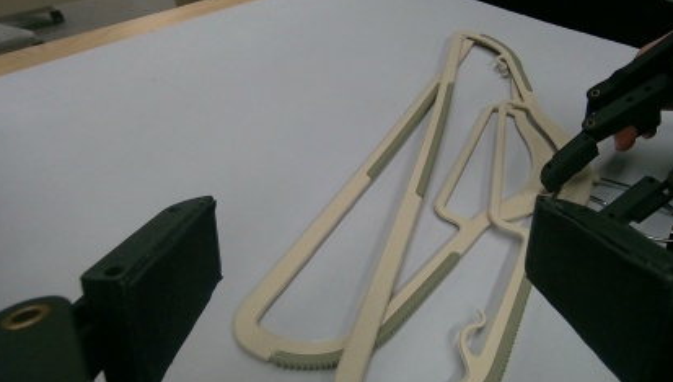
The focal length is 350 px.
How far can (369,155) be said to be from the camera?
27.1 cm

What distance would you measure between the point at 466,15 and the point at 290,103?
30.5cm

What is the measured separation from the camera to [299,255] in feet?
0.677

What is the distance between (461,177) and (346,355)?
0.508ft

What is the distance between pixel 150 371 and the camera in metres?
0.065

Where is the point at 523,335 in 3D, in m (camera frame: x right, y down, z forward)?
(0.097, 0.075, 0.181)

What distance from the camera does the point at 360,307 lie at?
0.186m

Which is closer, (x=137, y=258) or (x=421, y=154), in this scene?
(x=137, y=258)

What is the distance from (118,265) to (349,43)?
38.3cm

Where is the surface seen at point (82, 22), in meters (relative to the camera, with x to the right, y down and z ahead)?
(-1.234, -0.819, 1.700)

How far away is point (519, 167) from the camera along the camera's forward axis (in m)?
0.270

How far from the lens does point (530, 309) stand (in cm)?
19.2

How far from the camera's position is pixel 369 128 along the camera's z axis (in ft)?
0.964

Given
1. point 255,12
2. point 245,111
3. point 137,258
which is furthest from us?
point 255,12

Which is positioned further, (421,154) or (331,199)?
(421,154)

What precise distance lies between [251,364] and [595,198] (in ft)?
0.828

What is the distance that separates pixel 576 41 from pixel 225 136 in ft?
1.409

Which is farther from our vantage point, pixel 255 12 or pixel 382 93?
pixel 255 12

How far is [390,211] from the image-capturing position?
0.769 ft

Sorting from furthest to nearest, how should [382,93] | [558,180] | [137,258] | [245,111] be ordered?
[382,93] → [245,111] → [558,180] → [137,258]

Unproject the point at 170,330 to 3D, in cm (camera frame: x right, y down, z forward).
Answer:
(-3.4, 2.8, 7.2)

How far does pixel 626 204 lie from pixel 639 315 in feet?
0.572

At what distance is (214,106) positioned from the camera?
1.002ft
